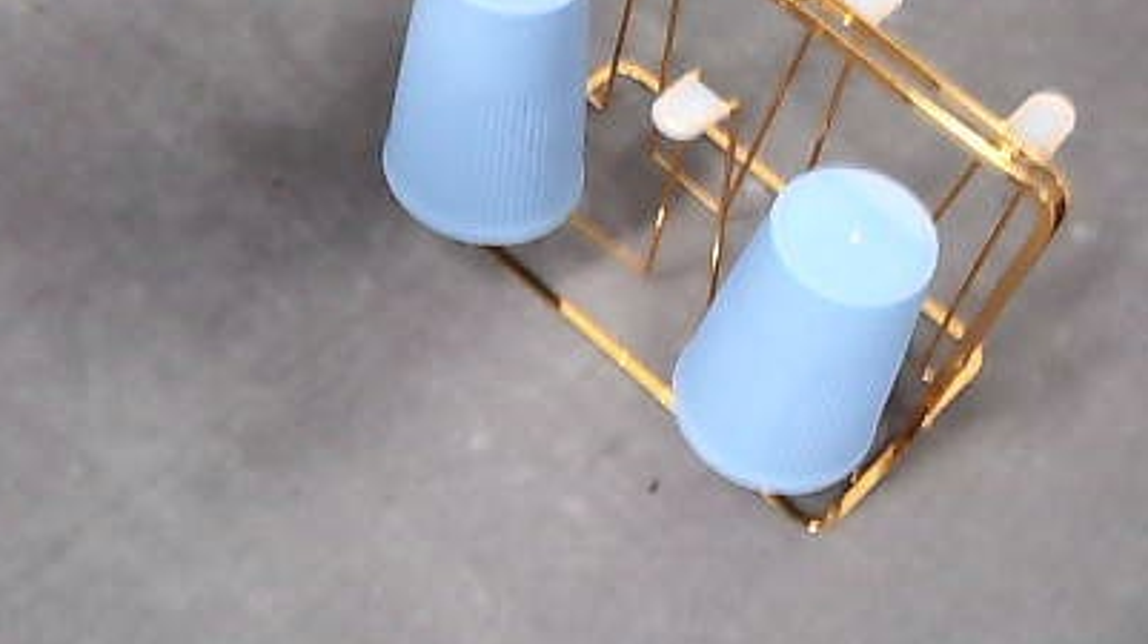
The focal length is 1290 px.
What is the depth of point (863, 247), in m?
0.410
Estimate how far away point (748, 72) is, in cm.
63.6
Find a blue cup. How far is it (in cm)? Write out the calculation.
Pixel: (485, 135)
Opposite edges: (399, 68), (585, 76)
Apparent span = √((585 - 399)² + (76 - 68)²) = 186 px
Real span ≈ 6.7 cm
Distance from the camera = focal length · real span / apparent span = 1290 · 6.7 / 186 = 46.5 cm
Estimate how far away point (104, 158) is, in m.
0.558
